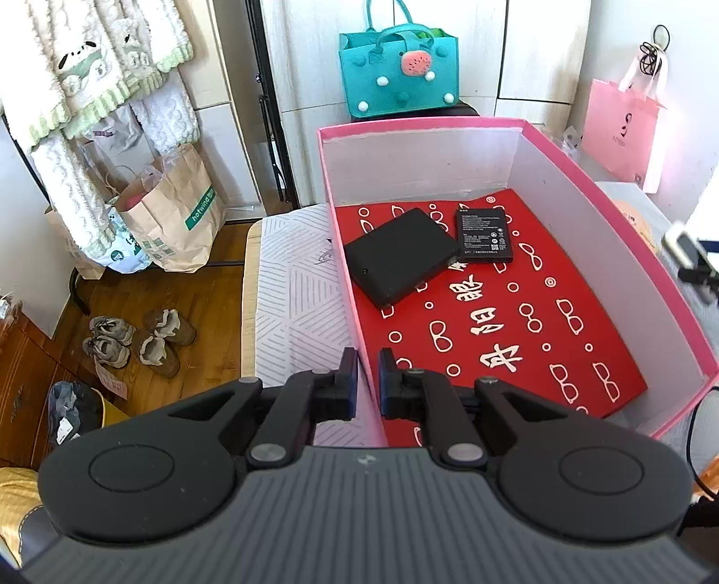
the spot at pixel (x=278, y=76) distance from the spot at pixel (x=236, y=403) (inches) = 39.0
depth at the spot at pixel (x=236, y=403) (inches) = 2.9
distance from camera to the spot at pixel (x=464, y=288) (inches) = 10.5
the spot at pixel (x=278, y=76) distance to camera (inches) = 32.3
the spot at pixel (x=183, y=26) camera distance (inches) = 24.6
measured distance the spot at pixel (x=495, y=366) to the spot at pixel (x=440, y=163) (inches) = 7.6
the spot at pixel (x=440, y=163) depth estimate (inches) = 12.0
